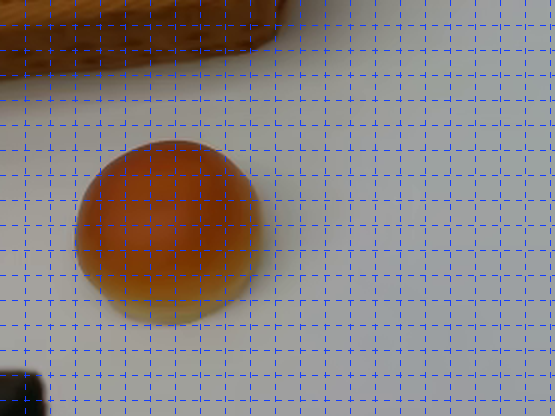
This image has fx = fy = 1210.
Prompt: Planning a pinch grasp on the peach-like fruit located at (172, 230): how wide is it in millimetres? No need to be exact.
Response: Maybe 65mm.

